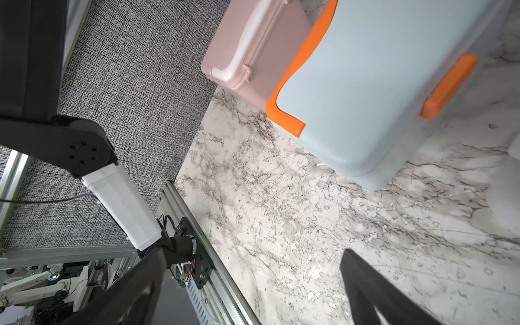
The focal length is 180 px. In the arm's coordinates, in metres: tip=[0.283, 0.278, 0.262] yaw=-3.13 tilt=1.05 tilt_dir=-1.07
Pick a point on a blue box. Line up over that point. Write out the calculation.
Blue box: pixel (379, 84)
Spot straight below the gripper: (360, 250)
Offset right in the picture ~ 0.076 m
Offset up in the picture ~ 0.138 m
Picture right, in the arm's axes = (cos(yaw), sin(yaw)) = (cos(-3.13), sin(-3.13)) = (-1.000, -0.012)
Picture up, in the arm's axes = (-sin(yaw), cos(yaw)) = (0.012, -1.000)
Move = offset right * picture right + offset up * picture up = 0.076 * (-1.000, -0.012) + 0.138 * (0.012, -1.000) = (-0.074, -0.139) m
Goal = tip + move = (0.283, 0.278) + (-0.074, -0.139) = (0.209, 0.139) m
Distance to move = sqrt((-0.074)**2 + (-0.139)**2) = 0.157 m
Lined up already (within 0.02 m)? 0.157 >= 0.02, so no
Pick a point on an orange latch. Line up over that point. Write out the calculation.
Orange latch: pixel (447, 87)
Spot straight below the gripper: (360, 250)
Offset right in the picture ~ 0.117 m
Offset up in the picture ~ 0.121 m
Picture right, in the arm's axes = (cos(yaw), sin(yaw)) = (cos(-3.13), sin(-3.13)) = (-1.000, -0.012)
Picture up, in the arm's axes = (-sin(yaw), cos(yaw)) = (0.012, -1.000)
Move = offset right * picture right + offset up * picture up = 0.117 * (-1.000, -0.012) + 0.121 * (0.012, -1.000) = (-0.116, -0.122) m
Goal = tip + move = (0.283, 0.278) + (-0.116, -0.122) = (0.167, 0.156) m
Distance to move = sqrt((-0.116)**2 + (-0.122)**2) = 0.168 m
Lined up already (within 0.02 m)? 0.168 >= 0.02, so no
